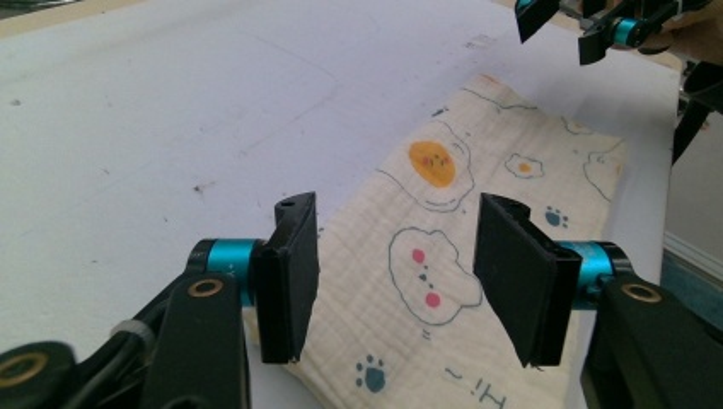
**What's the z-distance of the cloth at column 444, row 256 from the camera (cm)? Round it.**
22 cm

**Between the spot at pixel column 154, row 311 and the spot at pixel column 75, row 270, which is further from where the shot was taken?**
the spot at pixel column 75, row 270

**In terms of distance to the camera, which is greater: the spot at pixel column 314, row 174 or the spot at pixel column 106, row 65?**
the spot at pixel column 106, row 65

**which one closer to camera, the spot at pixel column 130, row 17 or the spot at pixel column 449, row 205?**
the spot at pixel column 449, row 205

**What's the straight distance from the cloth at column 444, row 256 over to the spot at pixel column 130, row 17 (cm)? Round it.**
37 cm

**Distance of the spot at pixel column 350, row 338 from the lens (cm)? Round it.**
17 cm

